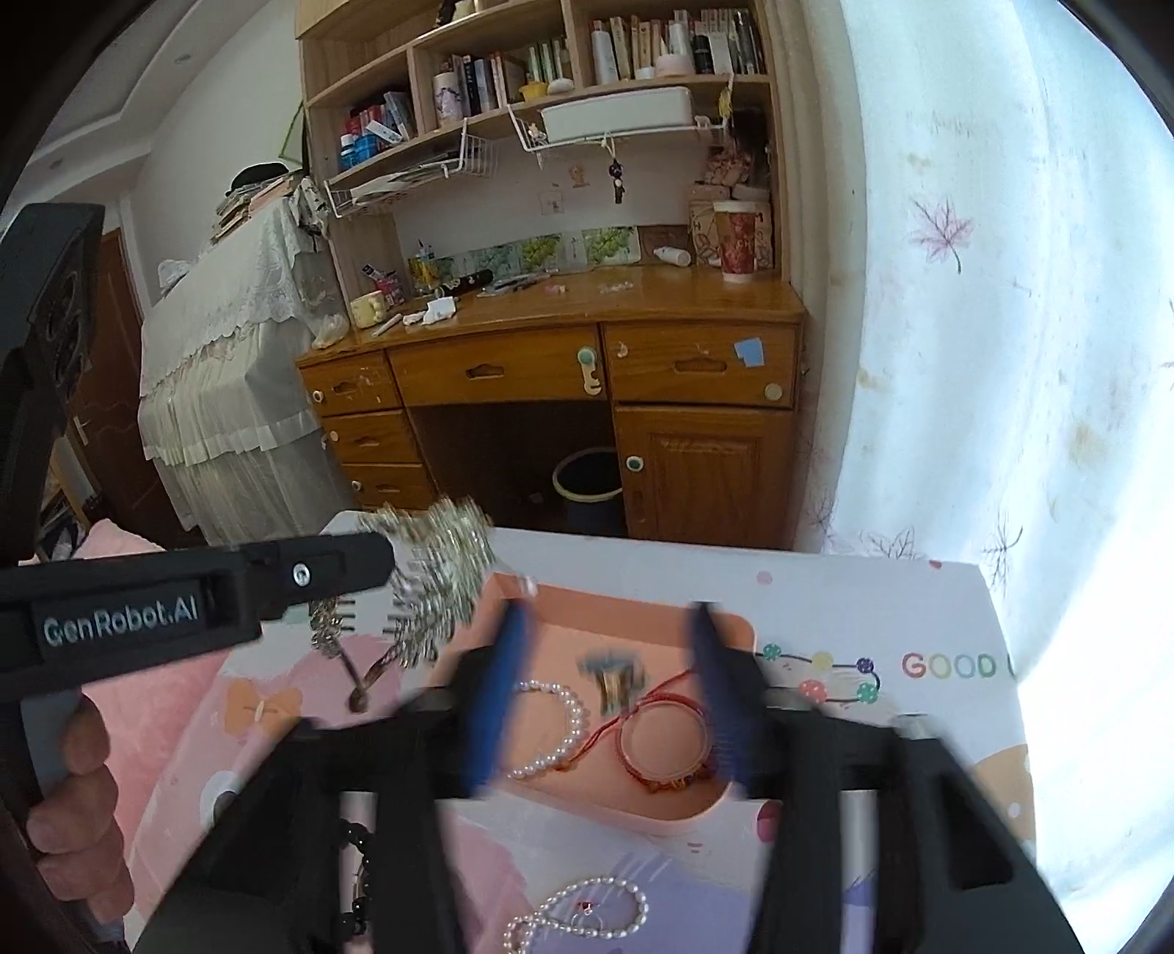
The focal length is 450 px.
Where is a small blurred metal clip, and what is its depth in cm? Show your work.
Pixel: (613, 676)
Endpoints: (596, 687), (643, 665)
Size in pixels = sqrt((643 - 596)^2 + (687 - 665)^2) = 52 px
Actual size ≈ 3.4 cm
Depth = focal length * actual size / size in pixels = 450 * 3.4 / 52 = 29.4 cm
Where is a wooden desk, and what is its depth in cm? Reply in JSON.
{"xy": [551, 368], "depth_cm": 81.2}
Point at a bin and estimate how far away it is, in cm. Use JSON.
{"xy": [588, 478], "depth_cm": 127.9}
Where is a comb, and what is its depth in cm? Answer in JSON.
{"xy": [441, 566], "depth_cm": 12.8}
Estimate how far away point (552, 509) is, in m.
1.497
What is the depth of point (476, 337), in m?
0.805
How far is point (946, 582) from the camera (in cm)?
28.8
